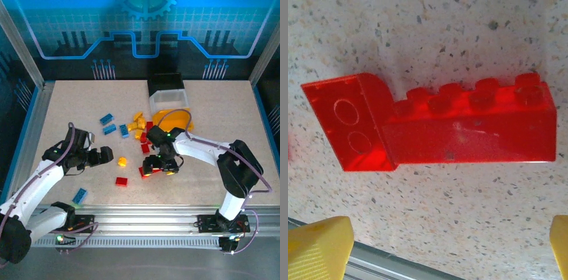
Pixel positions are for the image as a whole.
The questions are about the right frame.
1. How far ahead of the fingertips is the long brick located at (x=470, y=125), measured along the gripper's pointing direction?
0.6 centimetres
